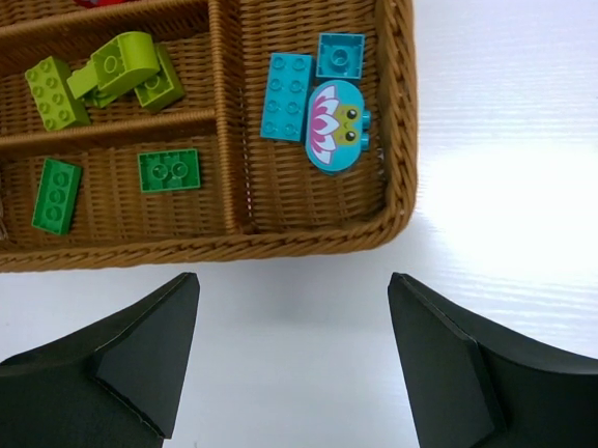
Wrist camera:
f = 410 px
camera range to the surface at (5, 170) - 389 mm
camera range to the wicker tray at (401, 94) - 256 mm
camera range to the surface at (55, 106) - 351 mm
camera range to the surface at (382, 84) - 280 mm
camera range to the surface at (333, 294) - 330 mm
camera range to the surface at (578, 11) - 282 mm
